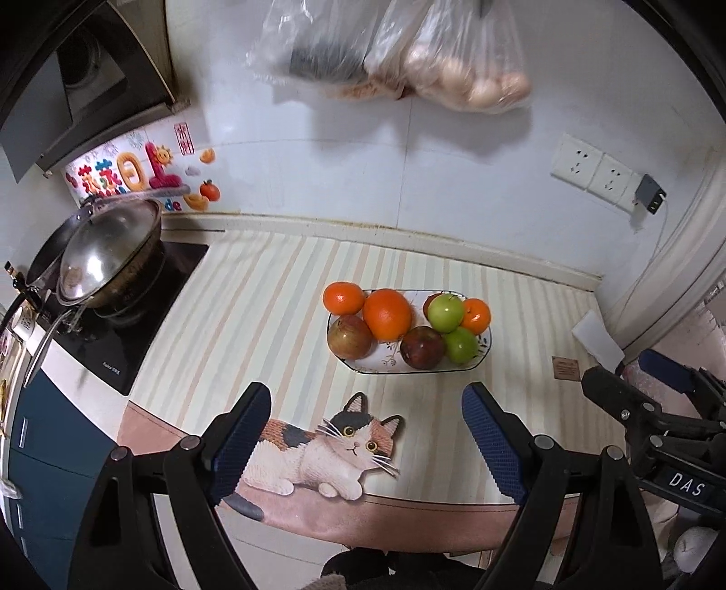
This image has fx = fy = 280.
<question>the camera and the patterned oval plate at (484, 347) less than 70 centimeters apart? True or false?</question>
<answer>True.</answer>
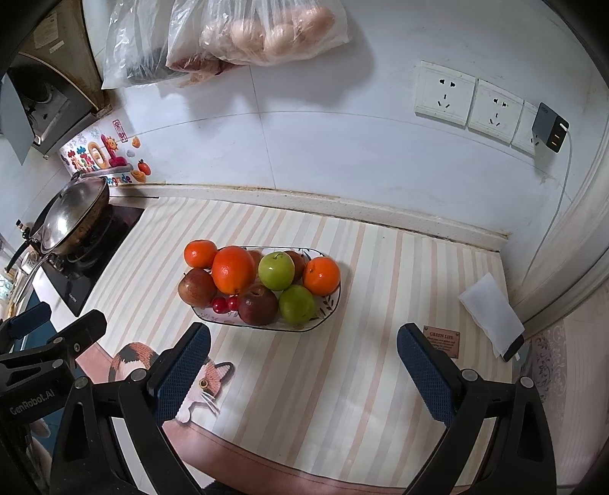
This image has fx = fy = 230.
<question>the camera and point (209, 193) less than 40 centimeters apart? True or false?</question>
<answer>False.</answer>
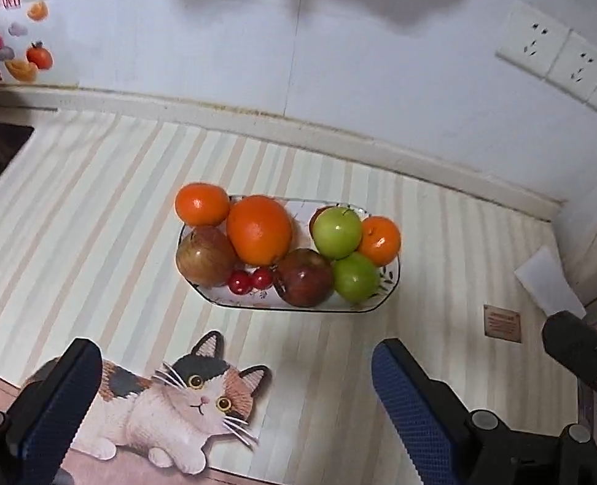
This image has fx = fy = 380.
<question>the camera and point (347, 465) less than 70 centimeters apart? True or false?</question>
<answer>True.</answer>
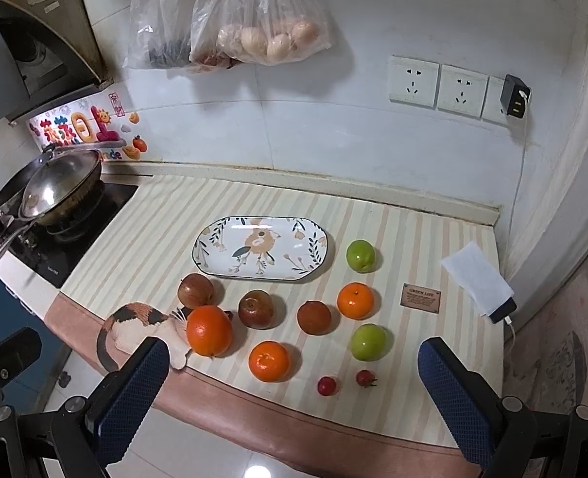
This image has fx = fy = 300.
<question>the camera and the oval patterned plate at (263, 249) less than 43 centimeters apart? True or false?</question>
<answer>False.</answer>
